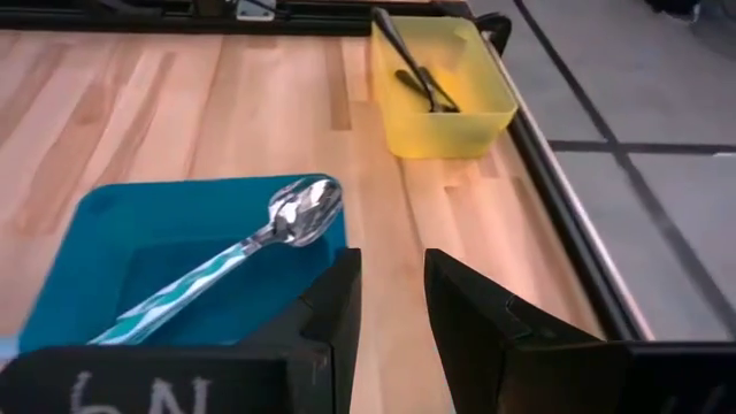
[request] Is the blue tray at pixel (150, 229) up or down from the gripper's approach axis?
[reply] down
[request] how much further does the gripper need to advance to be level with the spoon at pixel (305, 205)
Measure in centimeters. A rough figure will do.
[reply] 16
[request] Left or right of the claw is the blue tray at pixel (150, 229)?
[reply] left
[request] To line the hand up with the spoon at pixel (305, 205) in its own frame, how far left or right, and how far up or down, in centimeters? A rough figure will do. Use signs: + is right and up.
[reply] [-5, -4]
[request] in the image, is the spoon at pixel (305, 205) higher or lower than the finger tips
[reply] Higher.
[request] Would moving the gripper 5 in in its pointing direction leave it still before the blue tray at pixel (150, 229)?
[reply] Yes.
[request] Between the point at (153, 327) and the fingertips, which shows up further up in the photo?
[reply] The fingertips.
